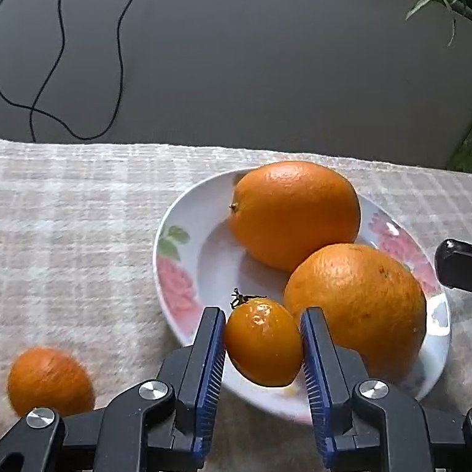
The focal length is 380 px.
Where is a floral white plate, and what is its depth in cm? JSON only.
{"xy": [185, 256], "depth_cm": 19.9}
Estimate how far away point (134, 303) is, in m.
0.196
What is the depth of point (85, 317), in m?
0.180
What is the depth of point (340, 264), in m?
0.169
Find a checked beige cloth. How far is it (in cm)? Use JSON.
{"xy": [26, 213], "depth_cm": 21.3}
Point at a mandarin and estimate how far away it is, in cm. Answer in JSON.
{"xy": [50, 382], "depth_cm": 11.8}
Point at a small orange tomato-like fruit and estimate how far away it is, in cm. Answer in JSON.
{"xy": [263, 342], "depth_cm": 10.8}
